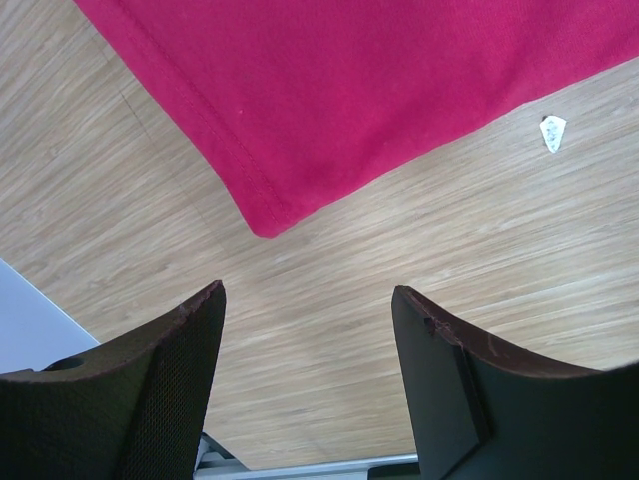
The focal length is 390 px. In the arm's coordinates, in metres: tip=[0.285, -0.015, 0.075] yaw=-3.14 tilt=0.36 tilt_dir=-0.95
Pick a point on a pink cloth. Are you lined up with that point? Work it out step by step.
Pink cloth: at (303, 97)
Going straight down, the gripper lands at: (339, 208)
Offset right in the image ≈ -0.017 m
Offset up in the image ≈ 0.055 m
Image right, in the arm's axes = (cos(yaw), sin(yaw)) = (cos(-3.14), sin(-3.14)) = (-1.000, -0.002)
Image up, in the arm's axes = (-sin(yaw), cos(yaw)) = (0.002, -1.000)
Move = offset right · image right + offset up · image up = -0.017 · (-1.000, -0.002) + 0.055 · (0.002, -1.000) = (0.017, -0.055) m
Target = tip + move = (0.285, -0.015) + (0.017, -0.055) = (0.302, -0.070) m
Distance to move = √(0.017² + (-0.055)²) = 0.058 m
Lined up (within 0.02 m)? 0.058 ≥ 0.02, so no
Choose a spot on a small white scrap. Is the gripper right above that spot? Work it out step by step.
Small white scrap: at (553, 125)
Going straight down, the gripper lands at: (339, 208)
Offset right in the image ≈ 0.088 m
Offset up in the image ≈ 0.050 m
Image right, in the arm's axes = (cos(yaw), sin(yaw)) = (cos(-3.14), sin(-3.14)) = (-1.000, -0.002)
Image up, in the arm's axes = (-sin(yaw), cos(yaw)) = (0.002, -1.000)
Move = offset right · image right + offset up · image up = 0.088 · (-1.000, -0.002) + 0.050 · (0.002, -1.000) = (-0.088, -0.050) m
Target = tip + move = (0.285, -0.015) + (-0.088, -0.050) = (0.197, -0.065) m
Distance to move = √((-0.088)² + (-0.050)²) = 0.101 m
Lined up (within 0.02 m)? 0.101 ≥ 0.02, so no
